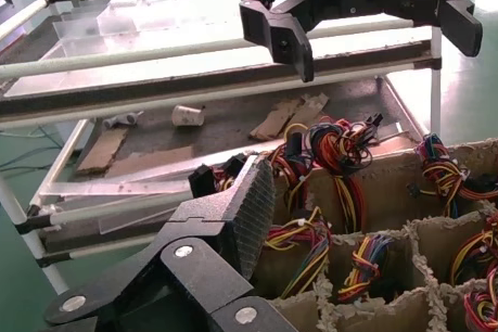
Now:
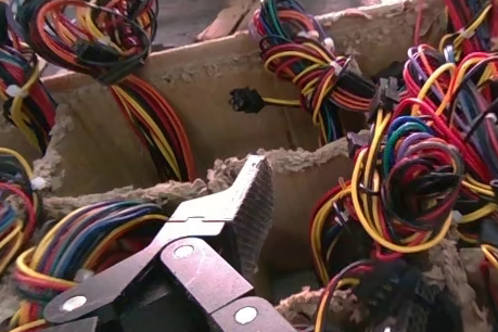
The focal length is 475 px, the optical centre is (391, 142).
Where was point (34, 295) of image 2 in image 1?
[367, 270]
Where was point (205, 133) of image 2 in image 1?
[373, 208]
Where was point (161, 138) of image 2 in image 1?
[351, 208]
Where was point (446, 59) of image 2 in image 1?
out of view
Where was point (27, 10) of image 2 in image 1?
[316, 138]
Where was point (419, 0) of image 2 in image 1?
out of view
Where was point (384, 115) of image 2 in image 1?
out of view
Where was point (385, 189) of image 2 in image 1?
out of view
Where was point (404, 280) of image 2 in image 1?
out of view
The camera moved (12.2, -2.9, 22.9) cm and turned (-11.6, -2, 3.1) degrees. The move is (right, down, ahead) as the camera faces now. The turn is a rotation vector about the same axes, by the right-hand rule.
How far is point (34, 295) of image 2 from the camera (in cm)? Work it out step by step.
Same point in image 1: (367, 270)
Lens distortion: too large to triangulate
Depth by eye ≈ 16.3 cm
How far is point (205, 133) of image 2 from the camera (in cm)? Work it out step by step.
Same point in image 1: (373, 208)
Lens distortion: small
With the camera's turn undone = (373, 208) rotated by (11.6, 2, -3.1) degrees = (391, 112)
Disparity in x = 391 − 205 = 186 px
Pixels from centre = 391 − 391 = 0 px
Depth = (focal length × move right − pixels from centre × move ahead) ÷ disparity = (475 × 12.2 − 0 × 22.9) ÷ 186 = (5795 − 0) ÷ 186 = 5795 ÷ 186 = 31.2 cm
